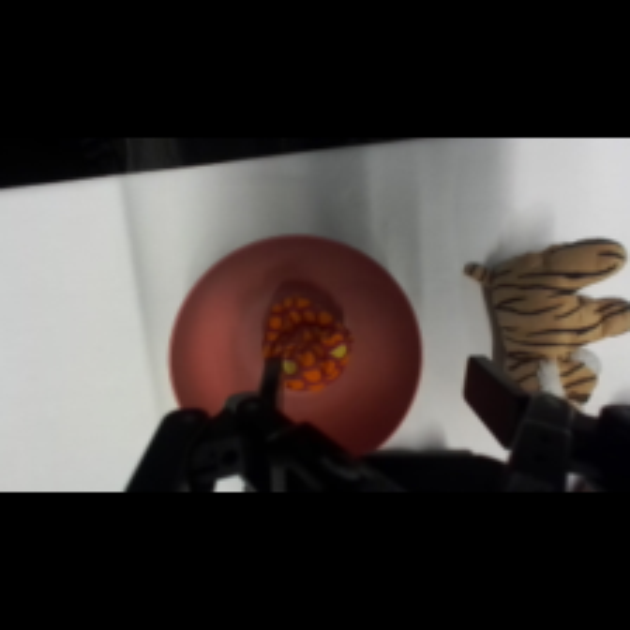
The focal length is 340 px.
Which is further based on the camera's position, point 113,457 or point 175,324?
point 113,457

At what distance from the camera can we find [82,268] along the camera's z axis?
27.1cm

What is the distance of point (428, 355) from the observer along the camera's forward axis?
0.30 metres

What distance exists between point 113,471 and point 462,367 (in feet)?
1.05

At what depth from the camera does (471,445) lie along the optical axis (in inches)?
12.41

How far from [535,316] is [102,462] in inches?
14.65

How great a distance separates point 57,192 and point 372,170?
0.25 m

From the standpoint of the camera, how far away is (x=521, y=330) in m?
0.26

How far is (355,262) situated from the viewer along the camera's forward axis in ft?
0.77

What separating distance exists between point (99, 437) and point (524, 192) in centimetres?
41.5

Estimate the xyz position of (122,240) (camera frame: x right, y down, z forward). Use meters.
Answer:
(-0.154, -0.063, 0.270)

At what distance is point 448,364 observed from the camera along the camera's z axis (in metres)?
0.30

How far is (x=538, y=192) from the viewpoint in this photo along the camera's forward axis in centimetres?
28.3

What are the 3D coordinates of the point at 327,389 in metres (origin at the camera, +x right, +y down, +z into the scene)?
(0.010, 0.060, 0.288)

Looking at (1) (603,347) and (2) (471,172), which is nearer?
(2) (471,172)

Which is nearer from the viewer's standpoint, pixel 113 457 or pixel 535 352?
pixel 535 352

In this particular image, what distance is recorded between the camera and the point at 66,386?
285 millimetres

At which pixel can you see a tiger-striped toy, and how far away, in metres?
[555,316], 0.241 metres
